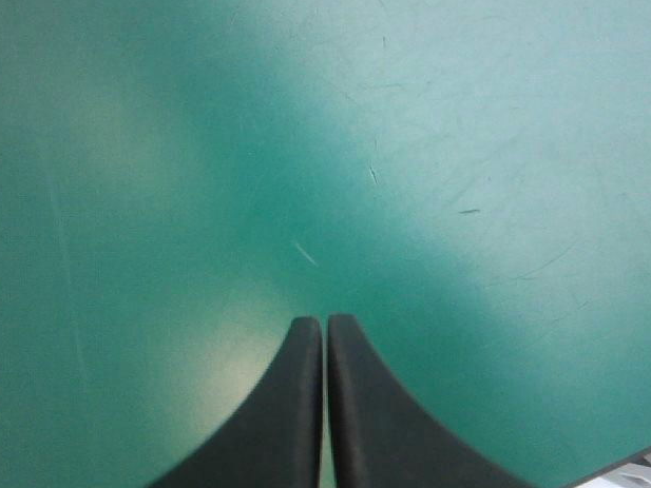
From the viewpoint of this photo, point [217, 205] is twenty-nine centimetres away.
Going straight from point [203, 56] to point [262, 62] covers four centimetres.
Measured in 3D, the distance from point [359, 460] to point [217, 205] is twenty-three centimetres.
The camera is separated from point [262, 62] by twenty-eight centimetres.
